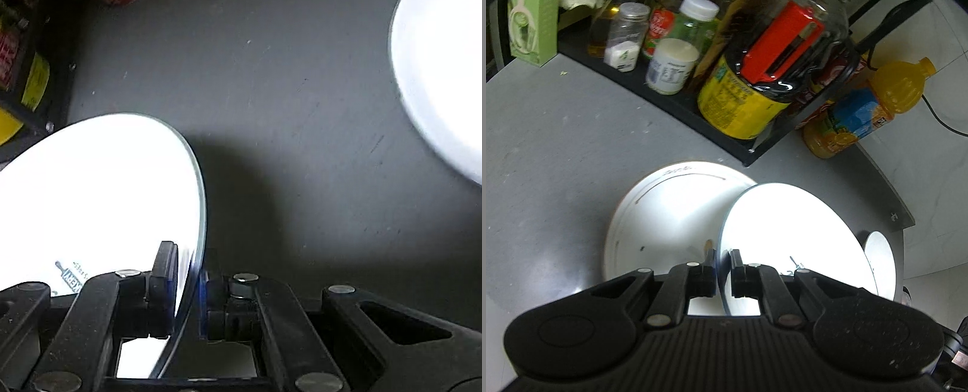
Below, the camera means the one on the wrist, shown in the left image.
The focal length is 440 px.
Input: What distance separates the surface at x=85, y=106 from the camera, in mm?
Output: Looks like 339 mm.
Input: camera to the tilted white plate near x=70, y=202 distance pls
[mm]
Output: It's 197 mm away.
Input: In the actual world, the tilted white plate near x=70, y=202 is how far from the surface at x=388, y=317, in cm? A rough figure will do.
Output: Looks like 16 cm.
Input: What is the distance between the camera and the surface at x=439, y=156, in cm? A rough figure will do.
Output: The surface at x=439, y=156 sits about 23 cm away.
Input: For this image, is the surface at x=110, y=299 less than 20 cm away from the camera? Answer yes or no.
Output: Yes.
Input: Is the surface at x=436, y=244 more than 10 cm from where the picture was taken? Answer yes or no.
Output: Yes.
